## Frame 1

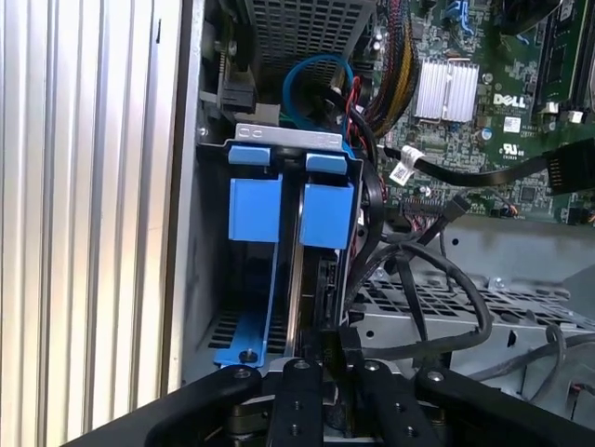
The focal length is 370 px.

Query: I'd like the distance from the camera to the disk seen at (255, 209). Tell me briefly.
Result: Approximately 0.153m.
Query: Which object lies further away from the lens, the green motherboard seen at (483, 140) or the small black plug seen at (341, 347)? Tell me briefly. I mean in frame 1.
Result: Looks like the green motherboard.
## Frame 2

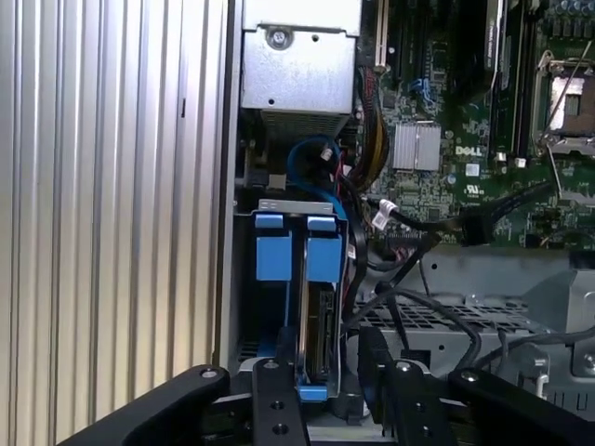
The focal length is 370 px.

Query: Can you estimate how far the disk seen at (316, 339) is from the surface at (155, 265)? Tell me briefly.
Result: About 0.219m.
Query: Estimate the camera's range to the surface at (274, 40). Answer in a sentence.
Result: It's 0.203m away.
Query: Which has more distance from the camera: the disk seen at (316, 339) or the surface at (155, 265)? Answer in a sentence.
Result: I think the surface at (155, 265).
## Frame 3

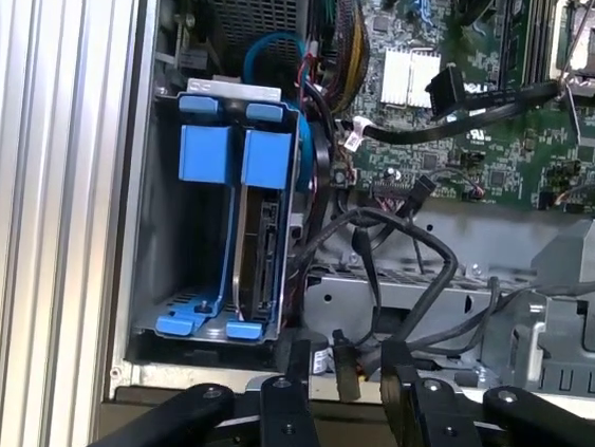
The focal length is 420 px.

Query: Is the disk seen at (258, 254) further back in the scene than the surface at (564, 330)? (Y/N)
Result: N
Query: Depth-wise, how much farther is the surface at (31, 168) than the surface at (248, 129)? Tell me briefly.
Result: Looks like 0.149m.
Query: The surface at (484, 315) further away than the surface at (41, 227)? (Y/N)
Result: N
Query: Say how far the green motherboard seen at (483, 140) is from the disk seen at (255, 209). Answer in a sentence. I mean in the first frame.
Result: The distance is about 0.220m.
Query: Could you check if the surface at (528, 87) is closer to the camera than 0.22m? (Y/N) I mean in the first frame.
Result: N
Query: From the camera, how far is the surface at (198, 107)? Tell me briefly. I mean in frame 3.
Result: Looks like 0.193m.
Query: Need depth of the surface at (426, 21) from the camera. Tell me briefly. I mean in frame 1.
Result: Approximately 0.275m.
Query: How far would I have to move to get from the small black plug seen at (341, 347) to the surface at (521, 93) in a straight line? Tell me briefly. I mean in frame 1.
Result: Around 0.265m.
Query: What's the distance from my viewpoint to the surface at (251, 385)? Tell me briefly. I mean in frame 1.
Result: Depth: 0.109m.
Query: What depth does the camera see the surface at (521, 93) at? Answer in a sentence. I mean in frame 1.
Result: It's 0.284m away.
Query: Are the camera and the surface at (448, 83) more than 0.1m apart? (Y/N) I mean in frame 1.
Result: Y
